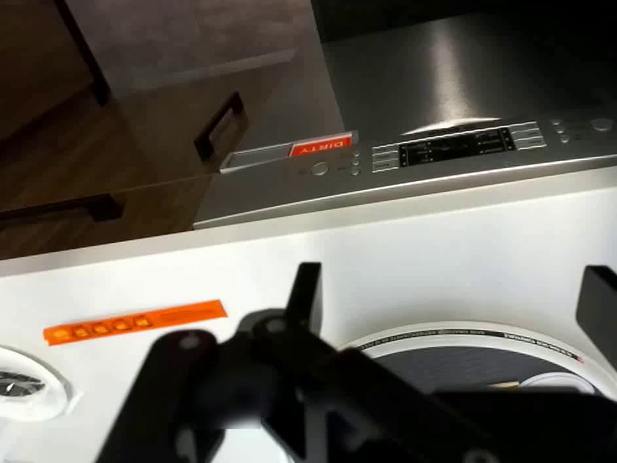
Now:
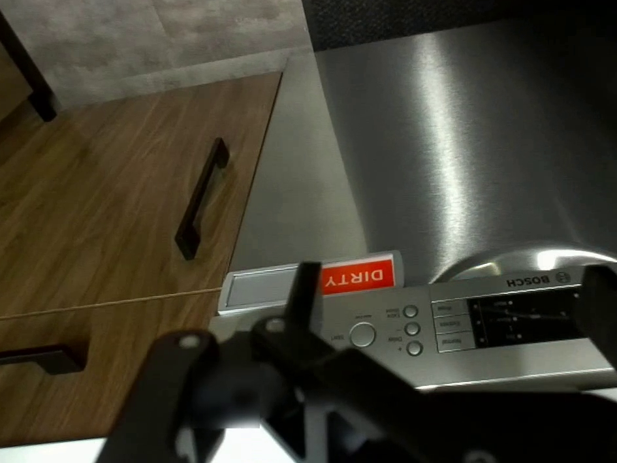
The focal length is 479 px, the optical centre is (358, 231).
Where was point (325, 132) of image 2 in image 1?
[318, 83]
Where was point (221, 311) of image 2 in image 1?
[222, 169]
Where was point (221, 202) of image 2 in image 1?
[232, 131]
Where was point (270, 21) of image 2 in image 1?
[286, 23]
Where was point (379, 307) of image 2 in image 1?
[335, 155]
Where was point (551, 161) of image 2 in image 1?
[486, 79]
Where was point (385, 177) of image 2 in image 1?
[357, 100]
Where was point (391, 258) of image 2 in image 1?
[350, 134]
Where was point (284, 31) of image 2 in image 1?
[297, 31]
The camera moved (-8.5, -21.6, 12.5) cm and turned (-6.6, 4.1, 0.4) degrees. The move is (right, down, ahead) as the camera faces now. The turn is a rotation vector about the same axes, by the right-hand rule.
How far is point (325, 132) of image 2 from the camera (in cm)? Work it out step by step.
In image 1: (318, 83)
Lens distortion: small
With the camera's turn undone = (318, 83) rotated by (6.6, -4.1, -0.4) degrees = (279, 19)
Disparity in y = 19 - 132 = -113 px
Pixels from centre = 19 - 231 = -212 px
Depth = (focal length × move down - pixels from centre × move ahead) / disparity = (479 × (-21.6) - (-212) × 12.5) / (-113) = (-10346.4 - (-2650)) / (-113) = -7696.4 / (-113) = 68.1 cm
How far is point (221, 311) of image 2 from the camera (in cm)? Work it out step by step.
In image 1: (222, 169)
Lens distortion: small
With the camera's turn undone = (222, 169) rotated by (6.6, -4.1, -0.4) degrees = (180, 111)
Disparity in y = 111 - 311 = -200 px
Pixels from centre = 111 - 231 = -120 px
Depth = (focal length × move down - pixels from centre × move ahead) / disparity = (479 × (-21.6) - (-120) × 12.5) / (-200) = (-10346.4 - (-1500)) / (-200) = -8846.4 / (-200) = 44.2 cm
